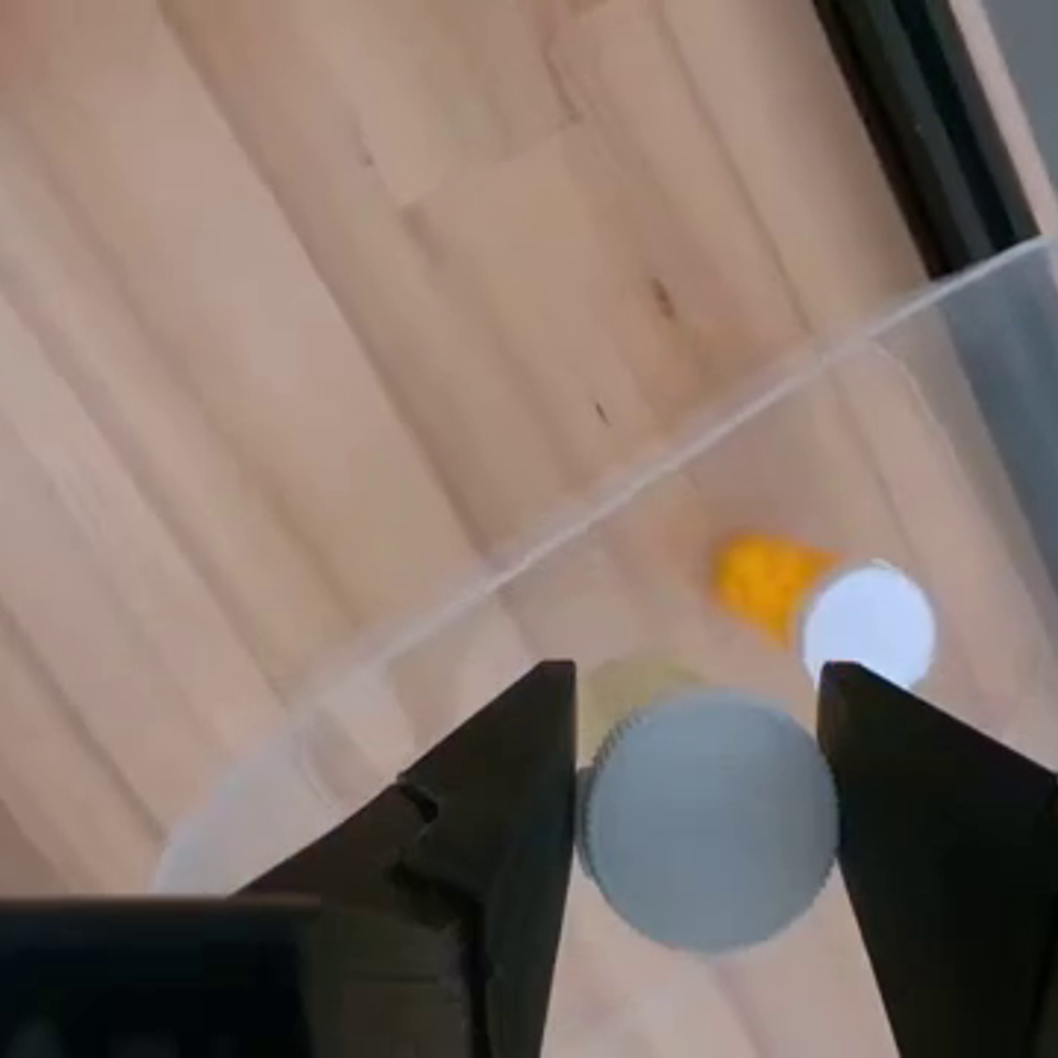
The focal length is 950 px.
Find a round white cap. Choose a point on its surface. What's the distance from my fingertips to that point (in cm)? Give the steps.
Where the fingertips would meet: at (713, 692), depth ≈ 10.9 cm
Round white cap: at (706, 797), depth ≈ 8.5 cm
Ahead = object depth - fingertip depth = 8.5 - 10.9 = -2.4 cm
Right of the fingertips ≈ -0.3 cm
Down from the fingertips ≈ 0.6 cm
Distance = √(ahead² + right² + down²) = √((-2.4)² + (-0.3)² + 0.6²) = 2.5 cm
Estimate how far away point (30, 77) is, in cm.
18.6
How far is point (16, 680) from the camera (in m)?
0.196
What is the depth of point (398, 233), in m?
0.202
